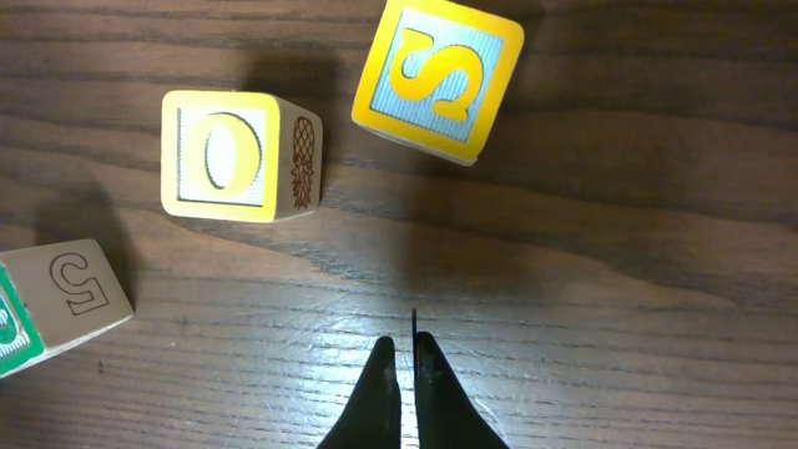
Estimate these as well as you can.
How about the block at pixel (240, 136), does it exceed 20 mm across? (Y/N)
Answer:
Y
